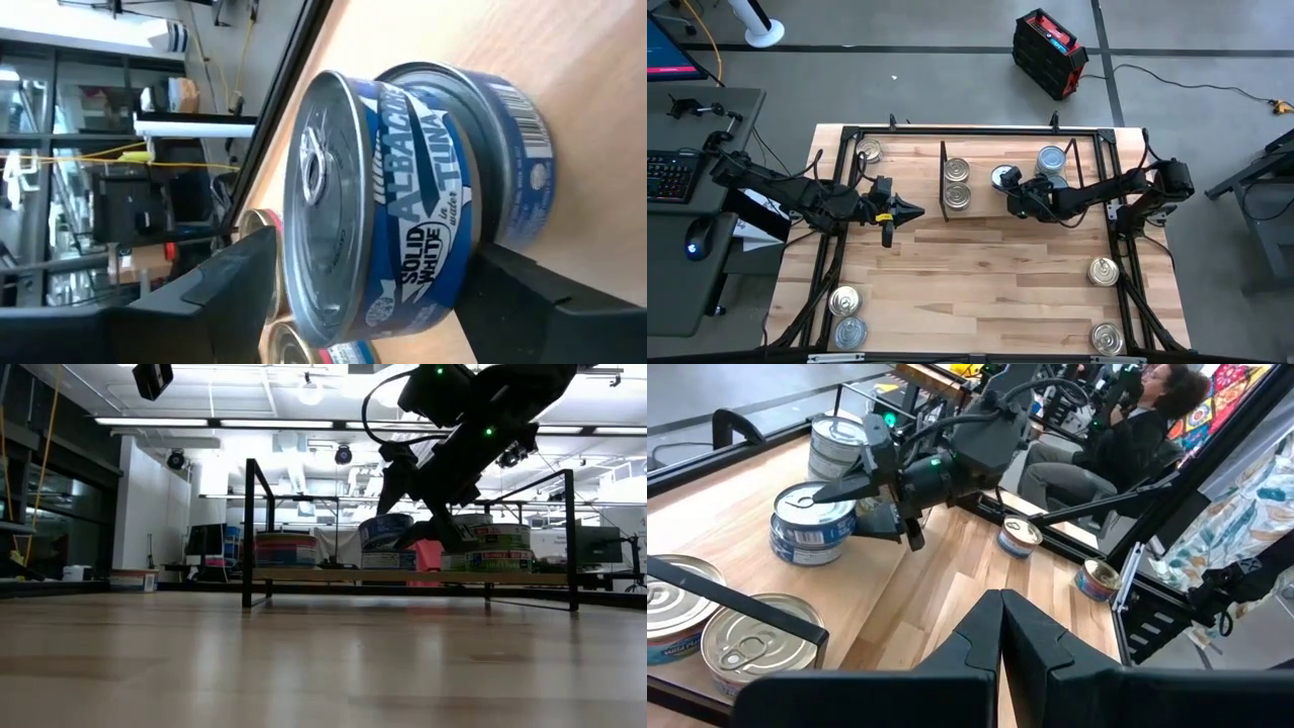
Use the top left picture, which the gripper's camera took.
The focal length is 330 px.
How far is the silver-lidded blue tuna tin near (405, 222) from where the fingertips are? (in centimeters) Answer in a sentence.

From the end effector fingertips to the silver-lidded blue tuna tin near (405, 222) it is 3 cm.

